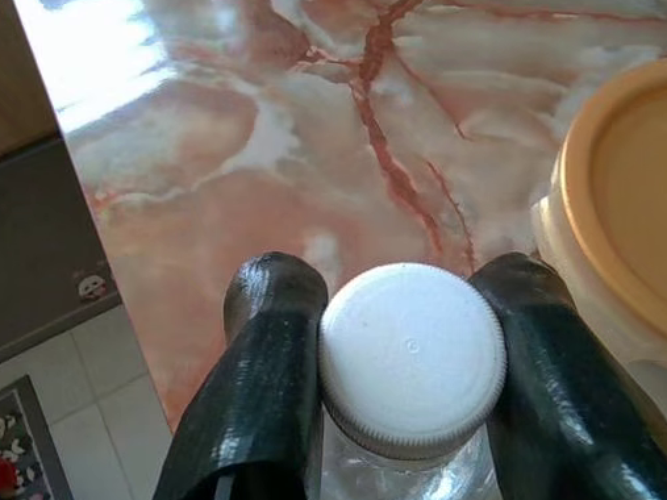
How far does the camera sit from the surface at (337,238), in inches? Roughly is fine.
roughly 9in
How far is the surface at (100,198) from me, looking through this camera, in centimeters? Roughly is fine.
roughly 26cm
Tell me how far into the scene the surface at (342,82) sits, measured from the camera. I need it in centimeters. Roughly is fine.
roughly 28cm
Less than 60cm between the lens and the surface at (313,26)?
yes
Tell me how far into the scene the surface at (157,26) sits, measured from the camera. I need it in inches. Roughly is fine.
roughly 12in
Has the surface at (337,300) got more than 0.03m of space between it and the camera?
yes
